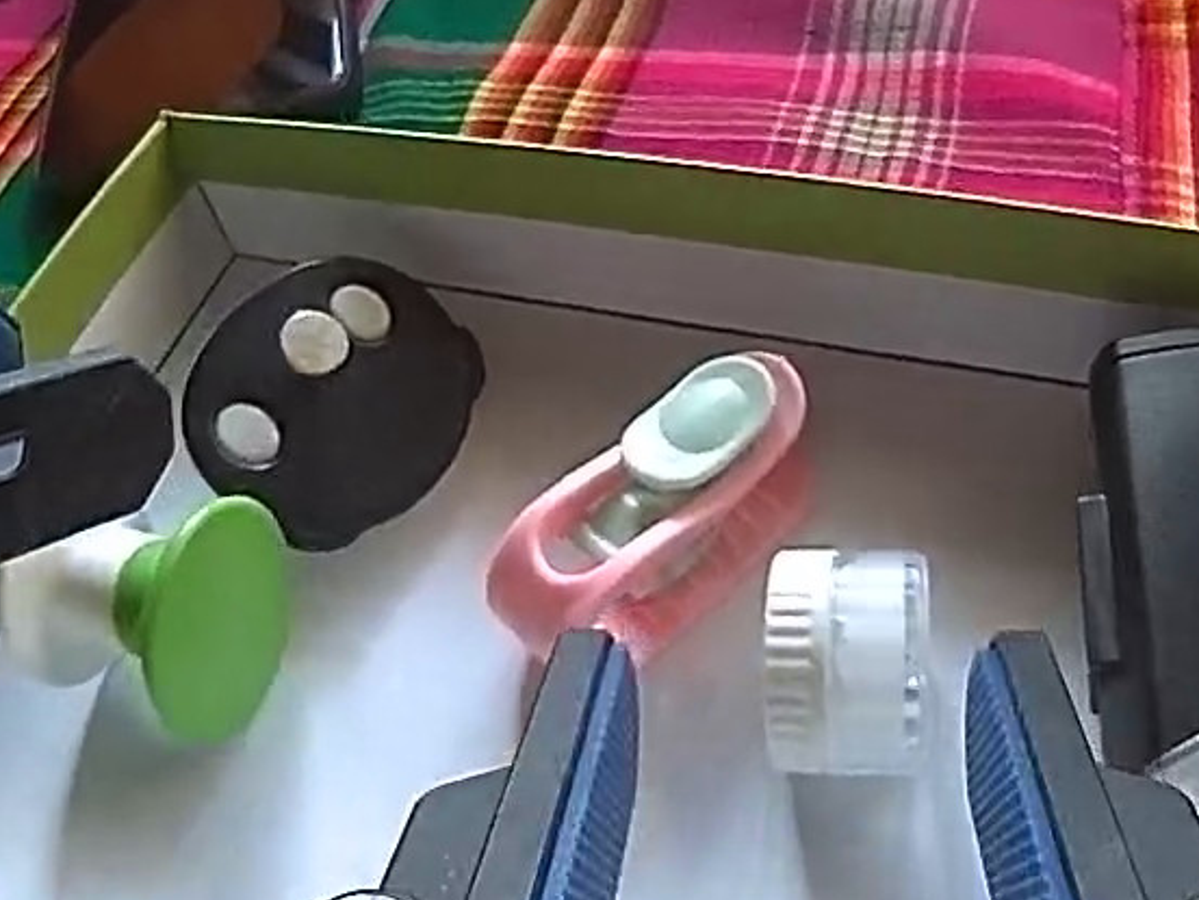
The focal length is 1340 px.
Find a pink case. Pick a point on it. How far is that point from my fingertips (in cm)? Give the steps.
Where the fingertips would meet: pixel (800, 702), depth ≈ 12.9 cm
Pink case: pixel (684, 569), depth ≈ 17.1 cm
Ahead = object depth - fingertip depth = 17.1 - 12.9 = 4.2 cm
Right of the fingertips ≈ -1.5 cm
Down from the fingertips ≈ -0.6 cm
Total distance = sqrt(ahead^2 + right^2 + down^2) = sqrt(4.2^2 + (-1.5)^2 + (-0.6)^2) = 4.5 cm
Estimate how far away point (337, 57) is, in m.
0.26
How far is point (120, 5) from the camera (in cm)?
28.9
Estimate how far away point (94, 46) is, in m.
0.28
